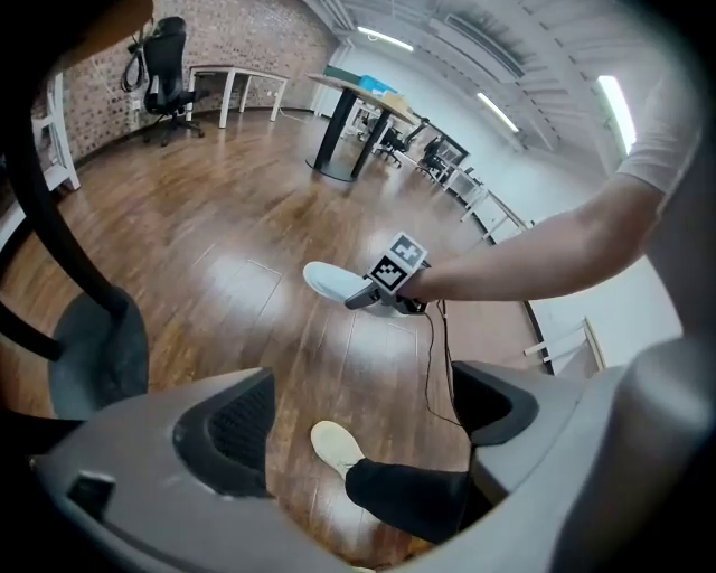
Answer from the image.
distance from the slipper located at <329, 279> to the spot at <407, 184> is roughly 3.1 metres
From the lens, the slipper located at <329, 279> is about 0.4 metres away.
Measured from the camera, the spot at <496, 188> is 3.8 metres away.
